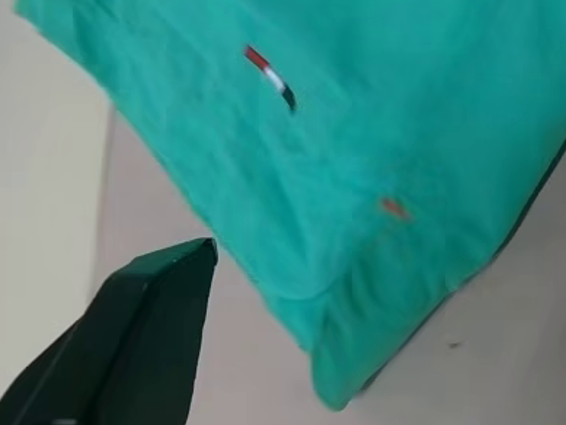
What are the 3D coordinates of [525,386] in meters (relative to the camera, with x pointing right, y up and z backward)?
(0.045, -0.033, -0.101)

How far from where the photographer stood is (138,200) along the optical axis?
22.7 cm

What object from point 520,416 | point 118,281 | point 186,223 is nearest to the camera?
point 118,281

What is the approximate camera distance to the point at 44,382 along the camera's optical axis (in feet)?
0.21

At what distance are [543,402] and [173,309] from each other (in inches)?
2.66

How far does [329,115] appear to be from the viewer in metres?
0.14

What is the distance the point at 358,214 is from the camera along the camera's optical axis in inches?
5.32

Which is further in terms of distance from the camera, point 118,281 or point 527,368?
point 527,368

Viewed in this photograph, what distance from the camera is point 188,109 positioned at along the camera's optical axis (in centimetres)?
19.5

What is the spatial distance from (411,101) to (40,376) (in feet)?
0.29

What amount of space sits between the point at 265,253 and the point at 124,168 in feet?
0.32

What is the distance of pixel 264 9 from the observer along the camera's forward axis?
164mm

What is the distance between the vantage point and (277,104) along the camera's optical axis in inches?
6.44

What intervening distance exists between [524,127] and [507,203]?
0.01m

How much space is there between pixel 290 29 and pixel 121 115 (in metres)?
0.11

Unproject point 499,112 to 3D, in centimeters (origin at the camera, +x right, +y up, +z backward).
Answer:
(4.3, 2.0, -11.0)

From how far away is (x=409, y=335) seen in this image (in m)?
0.13

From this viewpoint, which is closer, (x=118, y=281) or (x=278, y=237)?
(x=118, y=281)

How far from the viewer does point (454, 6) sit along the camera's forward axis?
116 mm

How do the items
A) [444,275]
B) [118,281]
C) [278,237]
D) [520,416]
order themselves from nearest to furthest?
[118,281], [520,416], [444,275], [278,237]

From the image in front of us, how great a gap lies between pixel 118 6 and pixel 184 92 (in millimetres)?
54

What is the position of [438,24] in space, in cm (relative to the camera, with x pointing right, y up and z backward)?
(3.3, 4.0, -11.9)

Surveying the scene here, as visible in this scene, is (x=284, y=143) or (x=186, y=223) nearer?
(x=284, y=143)
